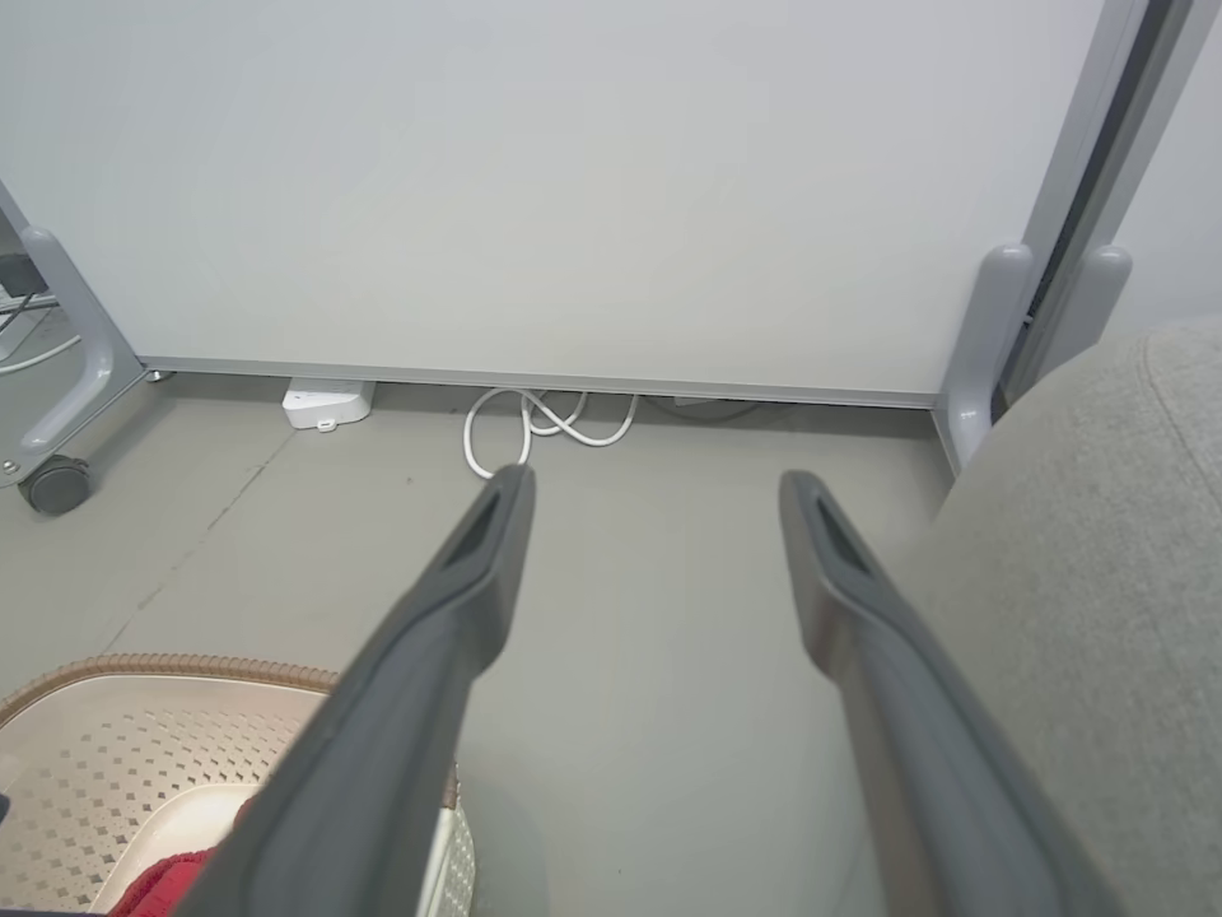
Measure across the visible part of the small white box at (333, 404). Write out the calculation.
Real size: about 9.8 cm
Edges: (283, 402), (369, 407)
Size in the image = sqrt((369 - 283)^2 + (407 - 402)^2) = 86 px
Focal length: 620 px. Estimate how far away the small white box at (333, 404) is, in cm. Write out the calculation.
Depth = focal length * real size / size in the image = 620 * 9.8 / 86 = 70.7 cm
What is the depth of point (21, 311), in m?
0.90
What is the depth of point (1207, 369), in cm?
22.9
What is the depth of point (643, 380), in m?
0.66
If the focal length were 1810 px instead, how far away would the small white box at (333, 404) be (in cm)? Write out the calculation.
Depth = focal length * real size / size in the image = 1810 * 9.8 / 86 = 206.3 cm
